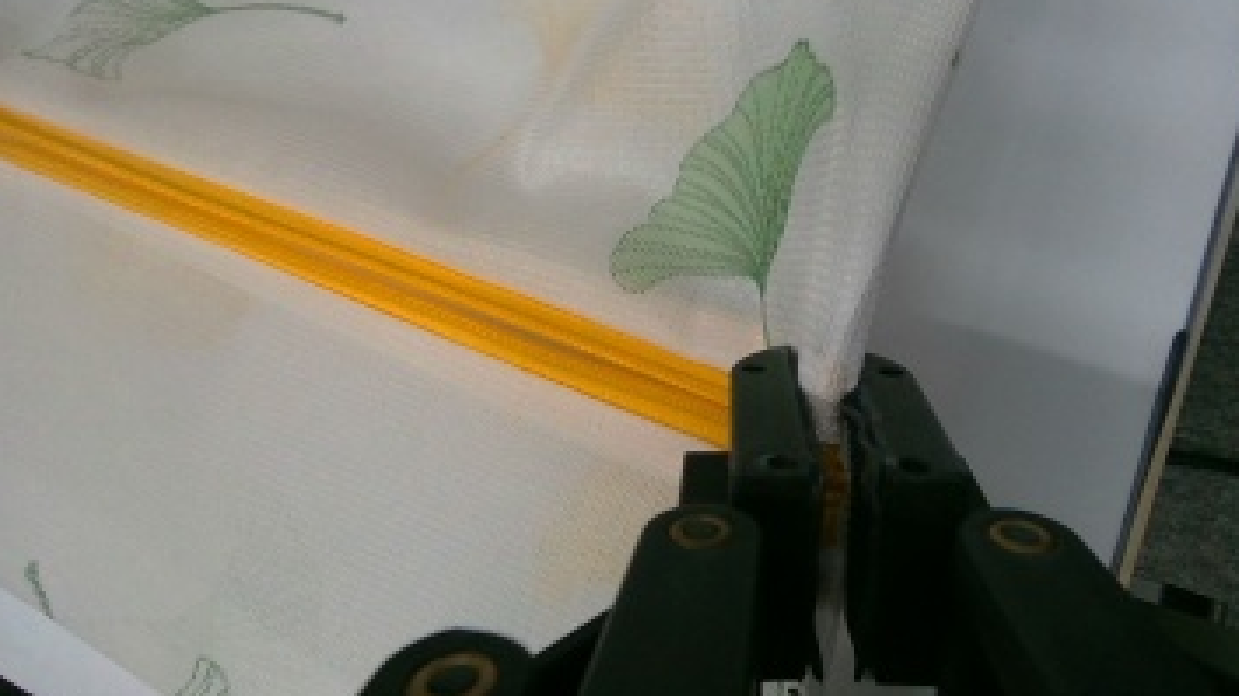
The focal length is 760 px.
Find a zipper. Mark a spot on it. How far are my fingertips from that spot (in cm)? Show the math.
Where the fingertips would meet: pixel (797, 397), depth ≈ 11.2 cm
Zipper: pixel (348, 267), depth ≈ 14.6 cm
Forward = object depth − fingertip depth = 14.6 − 11.2 = 3.4 cm
Right of the fingertips ≈ -8.4 cm
Down from the fingertips ≈ -2.3 cm
Total distance = √(forward² + right² + down²) = √(3.4² + (-8.4)² + (-2.3)²) = 9.3 cm
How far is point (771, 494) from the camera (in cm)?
7.3
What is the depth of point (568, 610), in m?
0.12
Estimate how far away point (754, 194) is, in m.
0.11
